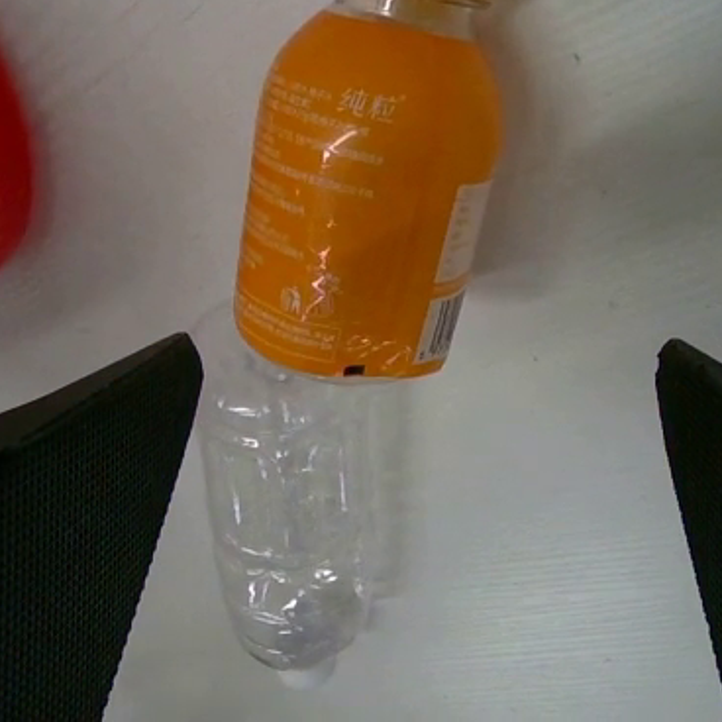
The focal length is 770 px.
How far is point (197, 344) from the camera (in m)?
0.31
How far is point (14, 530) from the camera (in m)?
0.09
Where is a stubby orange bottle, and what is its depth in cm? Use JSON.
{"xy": [377, 108], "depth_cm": 17.2}
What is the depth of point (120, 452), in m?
0.12
